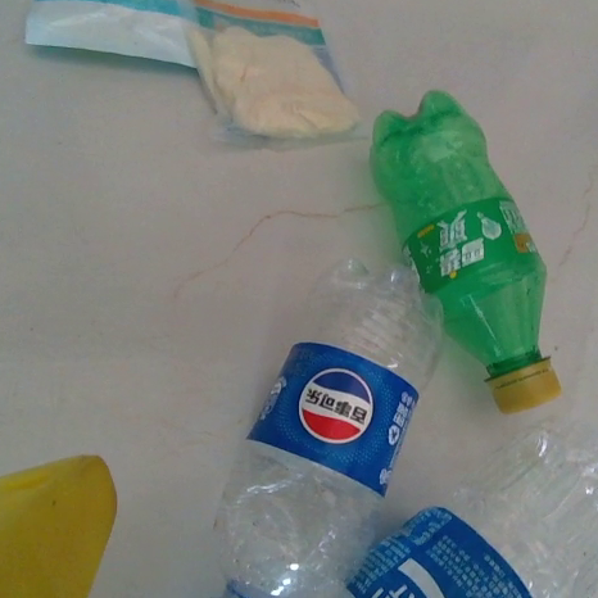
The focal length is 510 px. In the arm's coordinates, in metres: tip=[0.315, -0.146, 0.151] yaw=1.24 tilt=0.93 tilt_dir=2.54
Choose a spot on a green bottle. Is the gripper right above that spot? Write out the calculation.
Green bottle: at (471, 261)
Where the gripper would land: (281, 501)
Gap right in the image ≈ 0.078 m
Gap up in the image ≈ 0.098 m
Image right, in the arm's axes = (cos(yaw), sin(yaw)) = (cos(1.24), sin(1.24)) = (0.325, 0.946)
Image up, in the arm's axes = (-sin(yaw), cos(yaw)) = (-0.946, 0.325)
Move = gap right · image right + gap up · image up = 0.078 · (0.325, 0.946) + 0.098 · (-0.946, 0.325) = (-0.067, 0.106) m
Goal = tip + move = (0.315, -0.146) + (-0.067, 0.106) = (0.248, -0.040) m
Distance to move = √((-0.067)² + 0.106²) = 0.125 m
Lined up (within 0.02 m)? 0.125 ≥ 0.02, so no
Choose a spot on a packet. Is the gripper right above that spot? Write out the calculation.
Packet: at (113, 17)
Where the gripper would land: (281, 501)
Gap right in the image ≈ -0.096 m
Gap up in the image ≈ 0.233 m
Image right, in the arm's axes = (cos(yaw), sin(yaw)) = (cos(1.24), sin(1.24)) = (0.325, 0.946)
Image up, in the arm's axes = (-sin(yaw), cos(yaw)) = (-0.946, 0.325)
Move = gap right · image right + gap up · image up = -0.096 · (0.325, 0.946) + 0.233 · (-0.946, 0.325) = (-0.252, -0.015) m
Goal = tip + move = (0.315, -0.146) + (-0.252, -0.015) = (0.063, -0.161) m
Distance to move = √((-0.252)² + (-0.015)²) = 0.252 m
Lined up (within 0.02 m)? 0.252 ≥ 0.02, so no
